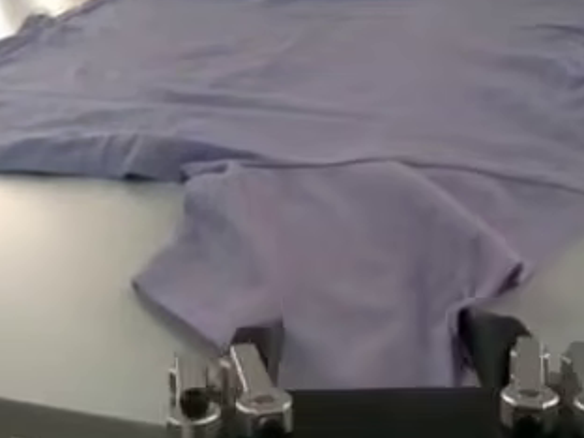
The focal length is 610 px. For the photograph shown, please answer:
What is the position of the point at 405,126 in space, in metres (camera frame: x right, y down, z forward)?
(0.068, -0.055, 0.360)

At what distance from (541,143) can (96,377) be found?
25.2 centimetres

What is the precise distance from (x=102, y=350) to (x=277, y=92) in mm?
228

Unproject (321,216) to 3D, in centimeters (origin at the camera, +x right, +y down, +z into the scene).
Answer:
(1.5, -0.2, 29.6)

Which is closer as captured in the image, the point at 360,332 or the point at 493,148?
the point at 360,332

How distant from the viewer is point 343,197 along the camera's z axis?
0.302m

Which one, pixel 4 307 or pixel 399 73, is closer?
pixel 4 307

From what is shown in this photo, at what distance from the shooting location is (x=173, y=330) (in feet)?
0.859

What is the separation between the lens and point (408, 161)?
1.069 ft

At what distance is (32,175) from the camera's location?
0.387 meters

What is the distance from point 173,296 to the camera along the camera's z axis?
0.274 metres

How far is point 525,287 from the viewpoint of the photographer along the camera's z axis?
0.811 ft

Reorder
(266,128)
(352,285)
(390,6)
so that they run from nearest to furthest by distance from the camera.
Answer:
(352,285) < (266,128) < (390,6)

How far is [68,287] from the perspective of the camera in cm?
29.5

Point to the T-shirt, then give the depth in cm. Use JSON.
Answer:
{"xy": [321, 113], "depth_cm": 38.8}

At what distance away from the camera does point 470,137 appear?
342mm

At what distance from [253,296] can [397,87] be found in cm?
20.3

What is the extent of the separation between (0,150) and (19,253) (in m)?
0.110
